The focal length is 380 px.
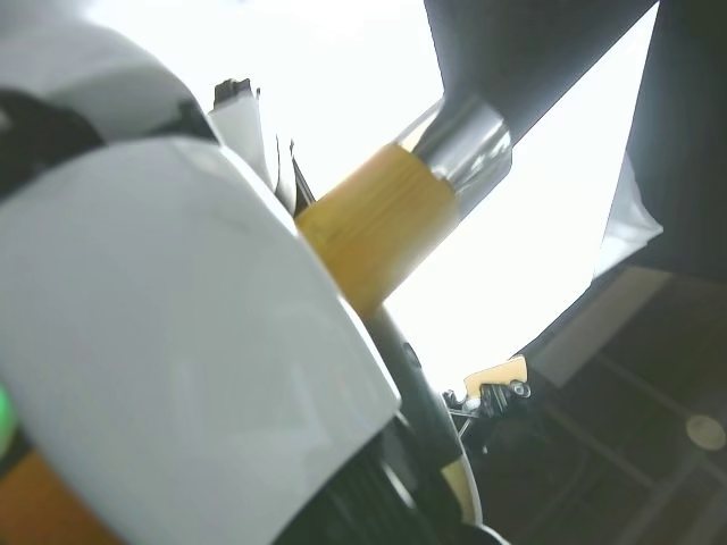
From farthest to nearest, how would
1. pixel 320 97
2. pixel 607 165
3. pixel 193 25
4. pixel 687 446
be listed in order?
pixel 687 446 → pixel 607 165 → pixel 320 97 → pixel 193 25

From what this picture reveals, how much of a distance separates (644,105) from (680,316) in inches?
73.91

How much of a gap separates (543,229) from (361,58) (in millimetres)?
374

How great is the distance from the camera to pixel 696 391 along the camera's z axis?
5.841 feet

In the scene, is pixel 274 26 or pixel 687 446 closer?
pixel 274 26

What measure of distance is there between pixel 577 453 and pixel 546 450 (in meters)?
0.148

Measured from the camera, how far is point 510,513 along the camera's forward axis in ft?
6.309

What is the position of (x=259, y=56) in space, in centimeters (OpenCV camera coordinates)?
(-7.2, -15.1, 22.2)

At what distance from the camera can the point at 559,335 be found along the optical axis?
2.041m

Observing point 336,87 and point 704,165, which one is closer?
point 336,87

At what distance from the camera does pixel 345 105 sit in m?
0.265

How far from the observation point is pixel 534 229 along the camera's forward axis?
20.37 inches

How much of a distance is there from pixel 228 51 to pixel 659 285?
2.331 metres

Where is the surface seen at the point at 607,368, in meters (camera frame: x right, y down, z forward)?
(1.201, 0.329, 1.940)

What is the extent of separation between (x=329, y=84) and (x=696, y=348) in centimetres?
229.2

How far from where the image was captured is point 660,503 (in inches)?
66.45

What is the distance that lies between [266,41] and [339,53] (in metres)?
0.048

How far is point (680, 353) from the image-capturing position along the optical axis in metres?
1.841

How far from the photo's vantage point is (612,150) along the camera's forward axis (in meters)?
0.492

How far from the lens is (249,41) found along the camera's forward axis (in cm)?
21.5

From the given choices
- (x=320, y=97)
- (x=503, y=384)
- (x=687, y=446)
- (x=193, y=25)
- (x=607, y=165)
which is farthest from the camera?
(x=687, y=446)

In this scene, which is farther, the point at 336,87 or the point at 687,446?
the point at 687,446

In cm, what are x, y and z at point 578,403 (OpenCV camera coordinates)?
(105.9, 51.7, 195.7)
